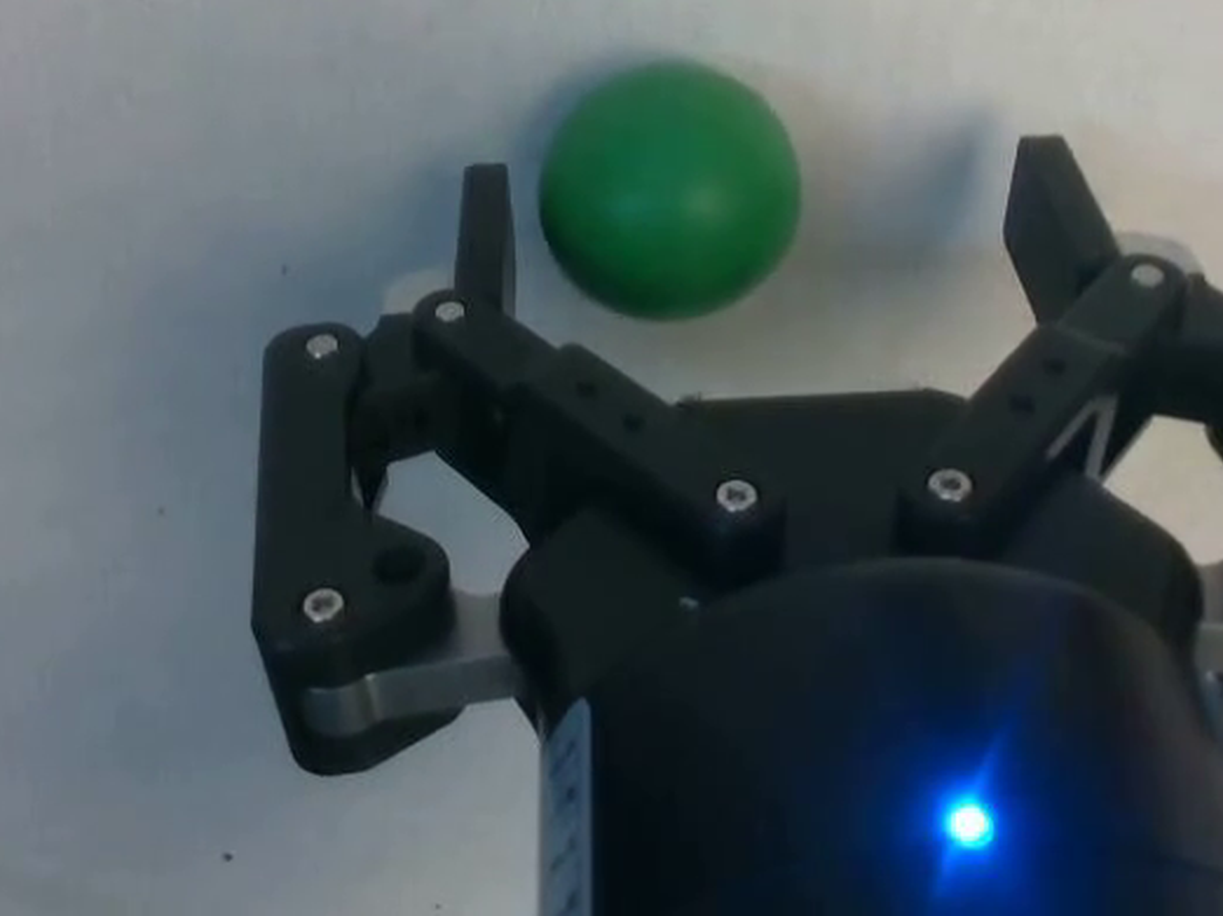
**gripper aperture needed for the green ball?**
Roughly 43 mm

**Give me the range from the camera to the green ball.**
Roughly 223 mm

